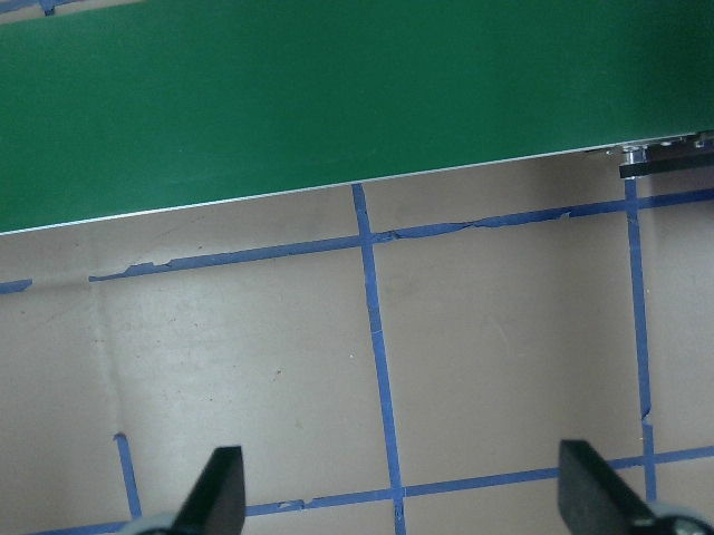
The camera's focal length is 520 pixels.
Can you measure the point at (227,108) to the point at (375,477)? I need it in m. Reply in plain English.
The vector from the point at (227,108) to the point at (375,477) has a length of 0.348m.
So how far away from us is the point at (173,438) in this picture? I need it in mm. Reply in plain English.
From where the picture was taken, the point at (173,438) is about 480mm away.
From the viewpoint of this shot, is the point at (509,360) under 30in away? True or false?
True
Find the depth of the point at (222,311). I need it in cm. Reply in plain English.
In this image, the depth of the point at (222,311) is roughly 46.7cm.
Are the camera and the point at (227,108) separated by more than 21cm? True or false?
True
